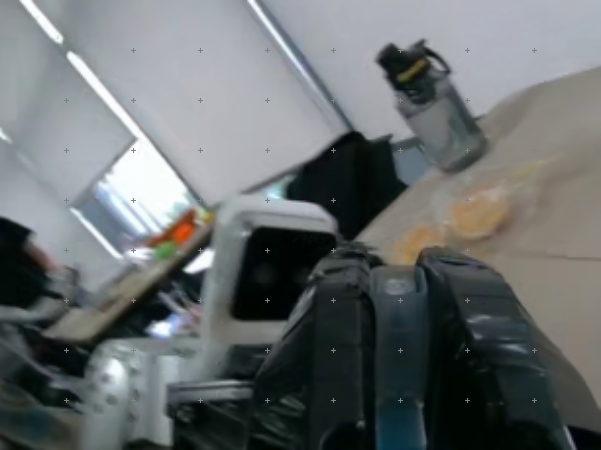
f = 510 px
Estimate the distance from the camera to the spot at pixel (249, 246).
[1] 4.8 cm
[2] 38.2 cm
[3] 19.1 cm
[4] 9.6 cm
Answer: 3
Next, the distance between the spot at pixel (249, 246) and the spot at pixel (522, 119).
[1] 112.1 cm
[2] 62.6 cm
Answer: 2
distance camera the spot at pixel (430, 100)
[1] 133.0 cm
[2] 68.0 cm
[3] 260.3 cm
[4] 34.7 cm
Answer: 2
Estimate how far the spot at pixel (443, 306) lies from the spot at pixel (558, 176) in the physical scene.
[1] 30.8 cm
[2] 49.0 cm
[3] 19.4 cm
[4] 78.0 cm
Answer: 2
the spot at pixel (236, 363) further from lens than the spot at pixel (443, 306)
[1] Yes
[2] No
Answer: 1
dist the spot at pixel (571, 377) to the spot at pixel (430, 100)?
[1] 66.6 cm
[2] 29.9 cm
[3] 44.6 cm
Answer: 1
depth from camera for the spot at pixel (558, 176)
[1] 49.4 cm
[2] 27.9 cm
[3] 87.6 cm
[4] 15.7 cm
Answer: 1
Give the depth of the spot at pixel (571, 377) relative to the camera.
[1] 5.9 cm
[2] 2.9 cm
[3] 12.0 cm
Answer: 1
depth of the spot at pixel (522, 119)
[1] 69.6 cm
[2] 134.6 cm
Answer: 1
